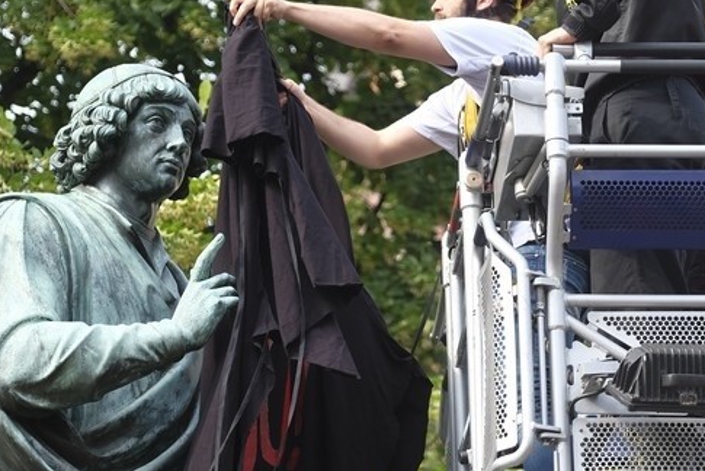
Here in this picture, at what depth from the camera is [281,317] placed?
11154 millimetres

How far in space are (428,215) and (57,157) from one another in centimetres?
1376

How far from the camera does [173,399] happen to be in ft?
36.4

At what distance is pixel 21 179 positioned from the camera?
20.8m

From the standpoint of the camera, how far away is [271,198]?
456 inches

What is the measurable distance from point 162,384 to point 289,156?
90cm

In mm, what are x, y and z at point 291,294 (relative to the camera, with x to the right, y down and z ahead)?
(-154, 148, 11196)

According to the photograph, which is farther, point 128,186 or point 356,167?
point 356,167

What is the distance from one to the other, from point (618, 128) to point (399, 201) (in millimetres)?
13047

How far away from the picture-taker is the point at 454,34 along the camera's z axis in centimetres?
1323

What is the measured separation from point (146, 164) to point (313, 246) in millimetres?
475

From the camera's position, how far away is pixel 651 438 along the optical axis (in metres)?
11.3

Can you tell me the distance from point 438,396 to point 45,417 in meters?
11.4

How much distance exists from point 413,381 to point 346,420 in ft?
1.79

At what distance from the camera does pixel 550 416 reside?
11189mm

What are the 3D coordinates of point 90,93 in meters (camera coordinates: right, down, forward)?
(-0.67, -0.36, 11.35)

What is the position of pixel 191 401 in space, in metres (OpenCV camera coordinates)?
(-0.41, 0.42, 11.19)

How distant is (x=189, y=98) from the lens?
1141 cm

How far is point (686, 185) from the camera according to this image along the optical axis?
11495mm

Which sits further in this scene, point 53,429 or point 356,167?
point 356,167

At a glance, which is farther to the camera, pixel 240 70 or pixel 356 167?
pixel 356 167

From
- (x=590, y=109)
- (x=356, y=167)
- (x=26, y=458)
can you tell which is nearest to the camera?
(x=26, y=458)

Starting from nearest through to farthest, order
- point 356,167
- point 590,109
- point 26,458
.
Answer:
point 26,458
point 590,109
point 356,167
